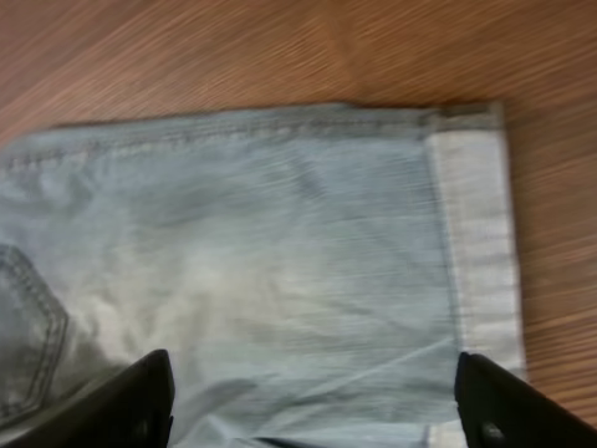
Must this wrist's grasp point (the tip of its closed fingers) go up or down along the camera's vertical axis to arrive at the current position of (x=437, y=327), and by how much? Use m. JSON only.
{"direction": "down", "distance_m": 0.032}

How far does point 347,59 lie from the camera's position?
0.223m

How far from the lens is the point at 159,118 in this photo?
0.264 meters

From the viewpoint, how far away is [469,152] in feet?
0.718

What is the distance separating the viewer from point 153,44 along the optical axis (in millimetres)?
251

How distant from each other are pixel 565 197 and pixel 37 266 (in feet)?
1.229

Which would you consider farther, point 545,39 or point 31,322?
point 31,322

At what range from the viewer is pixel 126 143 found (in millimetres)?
276

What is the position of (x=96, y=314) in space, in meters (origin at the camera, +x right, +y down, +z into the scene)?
(-0.159, 0.071, 0.328)

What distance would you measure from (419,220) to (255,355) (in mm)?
155

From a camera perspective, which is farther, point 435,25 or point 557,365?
point 557,365

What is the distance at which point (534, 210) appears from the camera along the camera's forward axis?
0.716ft

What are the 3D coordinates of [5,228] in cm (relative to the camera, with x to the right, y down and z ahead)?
(-22.8, 0.3, 32.7)

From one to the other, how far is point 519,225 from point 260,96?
0.169 meters

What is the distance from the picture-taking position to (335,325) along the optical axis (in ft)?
0.897

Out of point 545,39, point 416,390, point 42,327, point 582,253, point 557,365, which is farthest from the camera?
point 42,327

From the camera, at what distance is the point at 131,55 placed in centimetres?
25.7

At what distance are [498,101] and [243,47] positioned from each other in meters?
0.146

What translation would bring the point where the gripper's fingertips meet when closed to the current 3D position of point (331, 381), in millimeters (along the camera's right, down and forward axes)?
(18, 78, 193)

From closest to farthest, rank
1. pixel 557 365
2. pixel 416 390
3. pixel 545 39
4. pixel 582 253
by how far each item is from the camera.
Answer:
pixel 545 39 < pixel 582 253 < pixel 557 365 < pixel 416 390

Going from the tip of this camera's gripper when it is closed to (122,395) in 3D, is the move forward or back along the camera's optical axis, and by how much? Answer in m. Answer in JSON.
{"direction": "back", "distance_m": 0.023}

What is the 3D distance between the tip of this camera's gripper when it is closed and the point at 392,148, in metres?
0.163

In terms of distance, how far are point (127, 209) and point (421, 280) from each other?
0.206 meters

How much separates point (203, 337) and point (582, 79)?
290 millimetres

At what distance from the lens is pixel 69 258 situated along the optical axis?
318 millimetres

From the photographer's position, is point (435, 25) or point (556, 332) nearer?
point (435, 25)

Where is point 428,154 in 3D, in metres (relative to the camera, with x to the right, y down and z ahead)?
(0.074, -0.039, 0.225)
